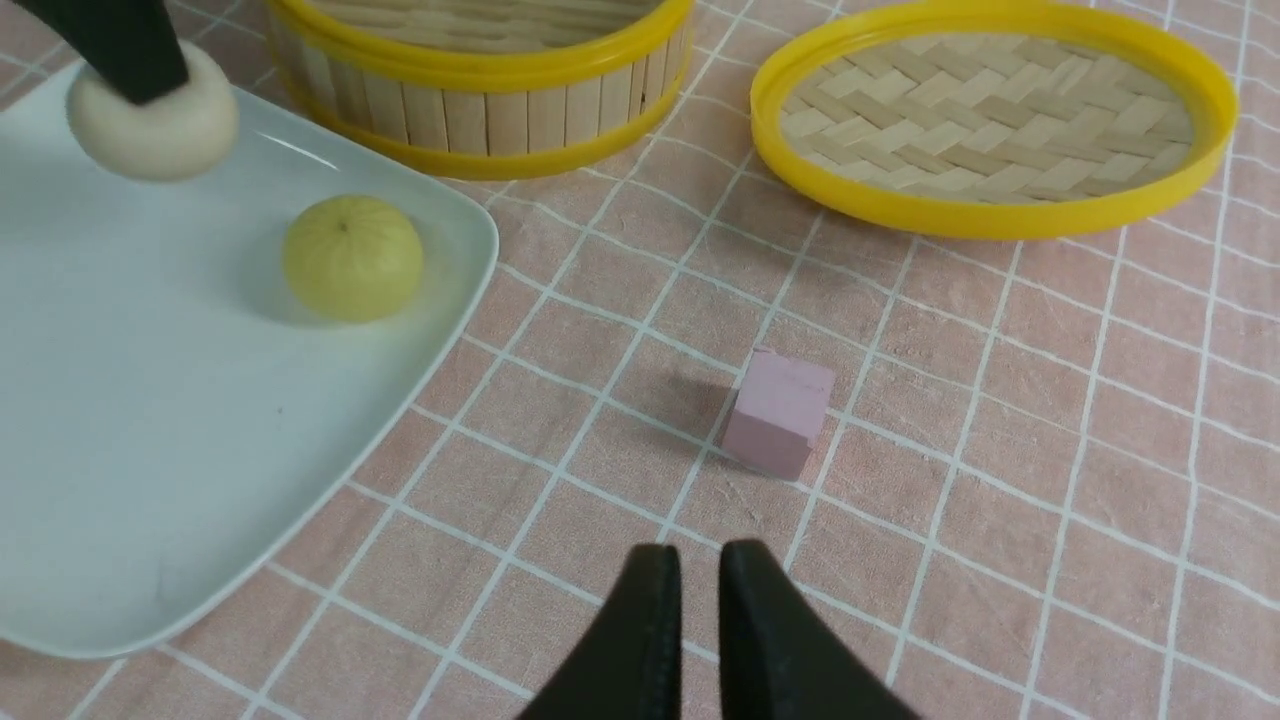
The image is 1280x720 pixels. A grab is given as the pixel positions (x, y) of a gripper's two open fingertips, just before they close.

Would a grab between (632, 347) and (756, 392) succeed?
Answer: No

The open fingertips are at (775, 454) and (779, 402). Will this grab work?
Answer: No

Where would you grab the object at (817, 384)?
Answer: [[708, 402], [836, 450]]

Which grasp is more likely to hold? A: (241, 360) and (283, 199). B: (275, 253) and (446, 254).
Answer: B

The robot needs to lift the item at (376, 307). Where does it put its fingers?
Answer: [[263, 295], [448, 254]]

